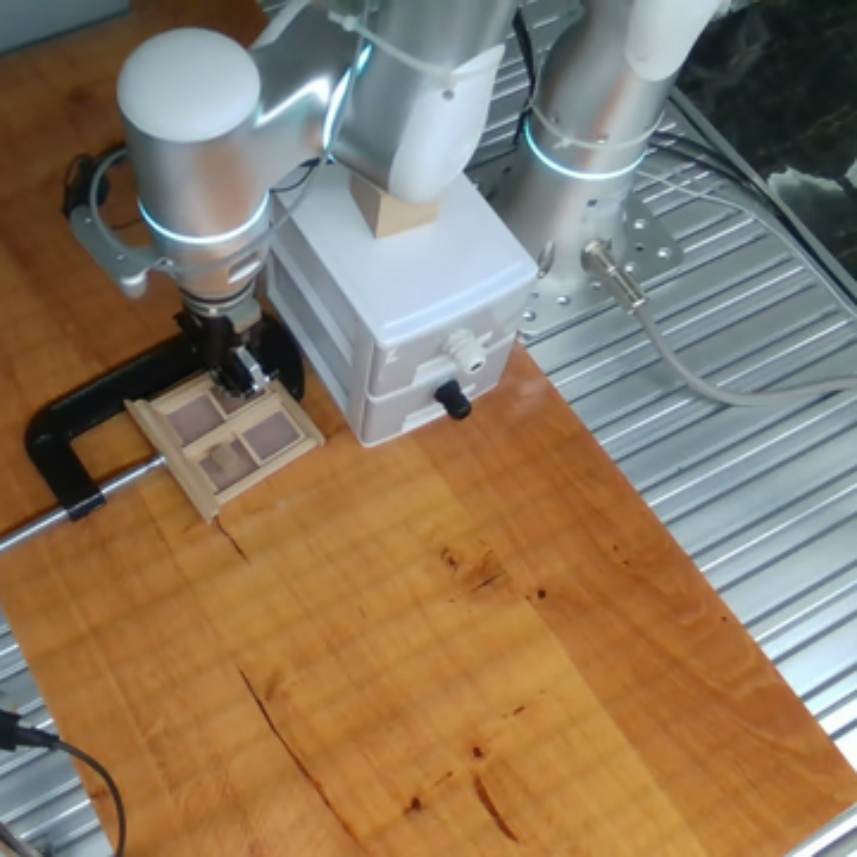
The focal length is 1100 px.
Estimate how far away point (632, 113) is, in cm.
101.0
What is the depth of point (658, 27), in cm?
90.4
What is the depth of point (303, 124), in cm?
77.8
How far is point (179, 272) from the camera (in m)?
0.870
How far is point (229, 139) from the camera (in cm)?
74.0
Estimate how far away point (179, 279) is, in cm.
87.9
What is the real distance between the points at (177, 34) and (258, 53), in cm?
5.6
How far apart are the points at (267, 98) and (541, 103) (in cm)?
41.5
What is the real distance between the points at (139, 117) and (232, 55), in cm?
7.4
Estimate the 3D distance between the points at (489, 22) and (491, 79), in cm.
5.5
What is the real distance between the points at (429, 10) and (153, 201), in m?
0.236
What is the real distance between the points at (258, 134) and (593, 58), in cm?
38.0
